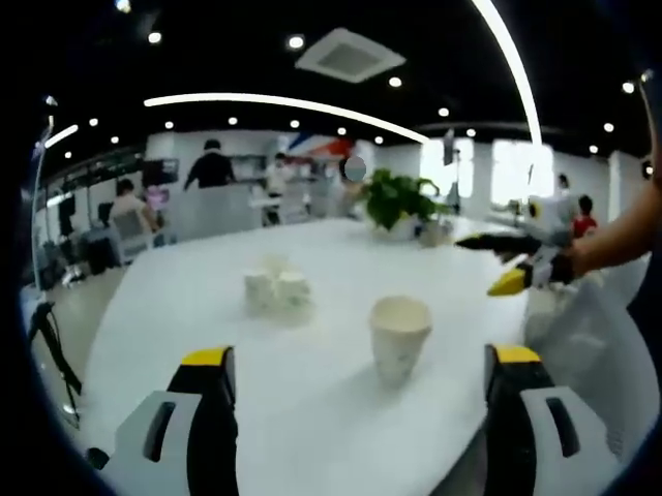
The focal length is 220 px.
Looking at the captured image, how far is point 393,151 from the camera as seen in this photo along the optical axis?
6.14m

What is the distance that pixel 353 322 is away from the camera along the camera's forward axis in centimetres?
37.2

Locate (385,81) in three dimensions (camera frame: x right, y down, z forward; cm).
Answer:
(55.9, -304.3, 297.0)

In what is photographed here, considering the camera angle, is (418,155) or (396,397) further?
(418,155)

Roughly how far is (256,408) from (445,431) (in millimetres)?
211

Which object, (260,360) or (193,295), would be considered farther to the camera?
(193,295)

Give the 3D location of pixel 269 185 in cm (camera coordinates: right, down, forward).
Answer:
(-165.7, -135.5, 398.7)

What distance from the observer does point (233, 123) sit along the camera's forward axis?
12.187 ft

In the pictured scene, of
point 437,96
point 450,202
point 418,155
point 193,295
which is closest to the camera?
point 193,295

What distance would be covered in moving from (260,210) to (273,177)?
4.917 feet

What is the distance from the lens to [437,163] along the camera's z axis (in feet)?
17.33

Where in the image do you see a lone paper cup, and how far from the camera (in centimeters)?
(399,336), 20.6 centimeters

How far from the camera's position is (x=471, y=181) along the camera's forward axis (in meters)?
4.77

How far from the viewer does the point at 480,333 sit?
326mm

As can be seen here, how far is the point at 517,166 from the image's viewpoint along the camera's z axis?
3.77 metres

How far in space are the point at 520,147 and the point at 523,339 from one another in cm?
553.6

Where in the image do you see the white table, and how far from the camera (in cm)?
(310, 413), 19.3 cm

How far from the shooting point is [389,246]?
0.85 meters

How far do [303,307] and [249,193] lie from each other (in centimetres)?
97.9
